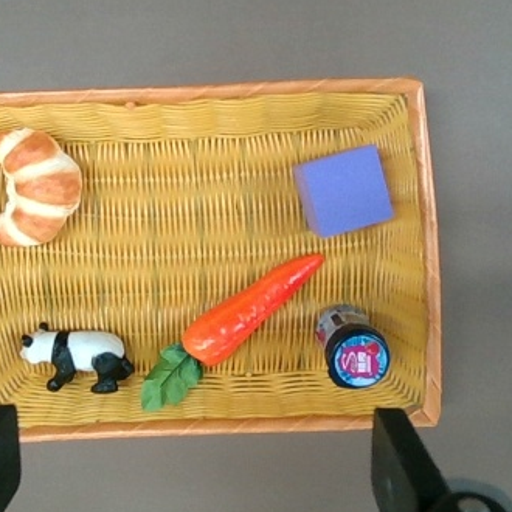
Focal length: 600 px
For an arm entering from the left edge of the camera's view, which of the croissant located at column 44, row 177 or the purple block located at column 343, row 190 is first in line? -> The croissant.
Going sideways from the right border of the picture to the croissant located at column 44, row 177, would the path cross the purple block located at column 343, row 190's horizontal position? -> Yes.
